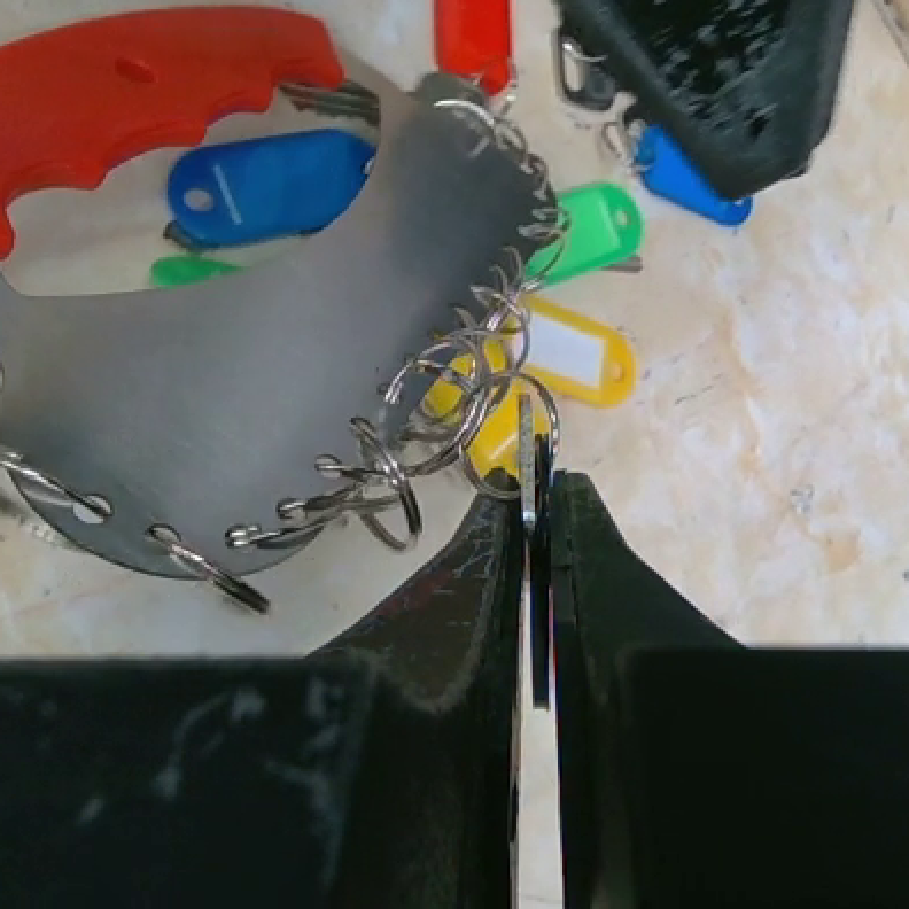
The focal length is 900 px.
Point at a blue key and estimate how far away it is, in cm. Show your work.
Pixel: (246, 191)
Edge pixels: (265, 139), (279, 237)
Apparent size = sqrt((279 - 265)^2 + (237 - 139)^2) = 99 px
True size ≈ 2.2 cm
Distance from the camera = focal length * true size / apparent size = 900 * 2.2 / 99 = 20.0 cm
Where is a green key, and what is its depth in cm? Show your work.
Pixel: (604, 230)
Edge pixels: (567, 191), (593, 269)
Apparent size = sqrt((593 - 567)^2 + (269 - 191)^2) = 82 px
True size ≈ 2.2 cm
Distance from the camera = focal length * true size / apparent size = 900 * 2.2 / 82 = 24.1 cm
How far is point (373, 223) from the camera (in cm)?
18.2
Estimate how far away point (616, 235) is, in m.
0.249
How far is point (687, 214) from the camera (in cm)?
27.3
